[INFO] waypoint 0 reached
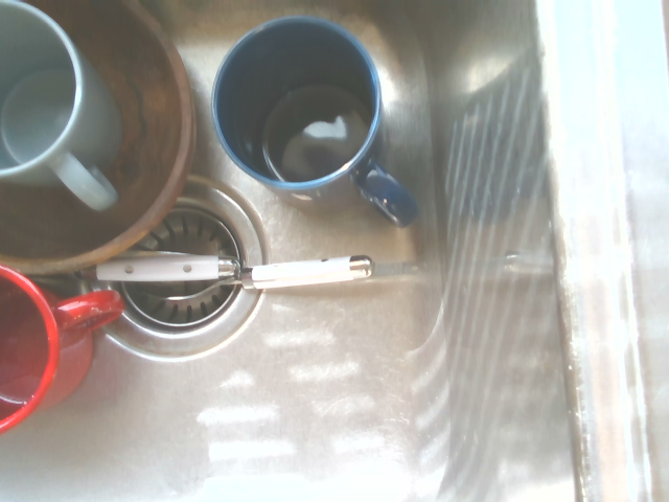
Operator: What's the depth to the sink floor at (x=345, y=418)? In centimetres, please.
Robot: 40.3 cm.
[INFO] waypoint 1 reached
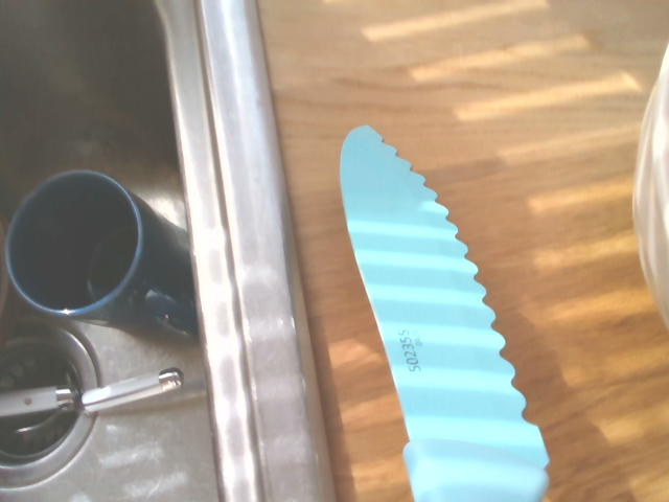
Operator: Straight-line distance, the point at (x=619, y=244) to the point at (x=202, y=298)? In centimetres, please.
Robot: 16.4 cm.
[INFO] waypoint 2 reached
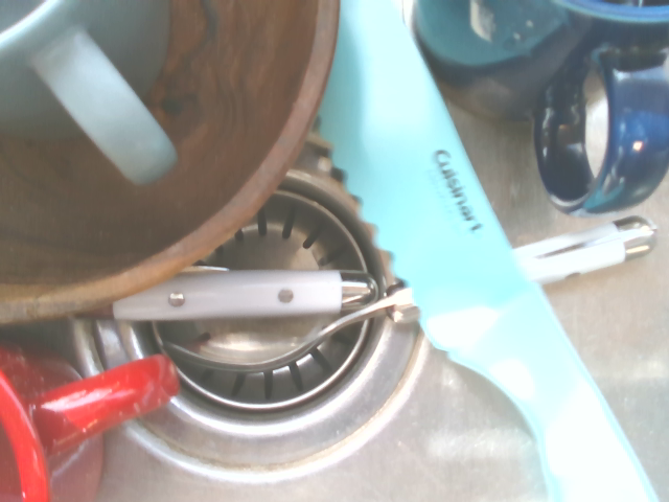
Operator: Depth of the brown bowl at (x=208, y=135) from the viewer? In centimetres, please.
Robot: 20.4 cm.
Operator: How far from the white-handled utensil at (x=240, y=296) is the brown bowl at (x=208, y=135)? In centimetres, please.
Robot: 5.3 cm.
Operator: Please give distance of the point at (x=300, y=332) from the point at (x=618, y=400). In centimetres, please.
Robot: 11.3 cm.
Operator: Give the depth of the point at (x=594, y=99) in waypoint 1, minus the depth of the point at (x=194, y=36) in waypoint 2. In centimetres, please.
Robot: 6.2 cm.
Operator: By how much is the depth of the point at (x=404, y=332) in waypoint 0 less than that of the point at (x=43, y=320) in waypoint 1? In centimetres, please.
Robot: 10.6 cm.
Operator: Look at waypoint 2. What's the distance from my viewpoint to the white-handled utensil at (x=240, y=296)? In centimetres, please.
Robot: 20.2 cm.
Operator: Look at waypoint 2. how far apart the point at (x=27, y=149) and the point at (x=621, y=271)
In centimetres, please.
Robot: 20.3 cm.
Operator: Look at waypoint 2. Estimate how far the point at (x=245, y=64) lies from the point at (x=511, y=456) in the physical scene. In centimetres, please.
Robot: 15.8 cm.
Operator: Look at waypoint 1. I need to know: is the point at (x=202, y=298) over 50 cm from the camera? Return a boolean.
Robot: False
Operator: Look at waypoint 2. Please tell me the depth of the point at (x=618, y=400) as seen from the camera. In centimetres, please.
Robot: 22.2 cm.
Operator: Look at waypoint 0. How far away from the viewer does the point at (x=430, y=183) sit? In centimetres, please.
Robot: 40.2 cm.
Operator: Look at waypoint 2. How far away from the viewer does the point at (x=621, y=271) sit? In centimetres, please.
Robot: 22.6 cm.
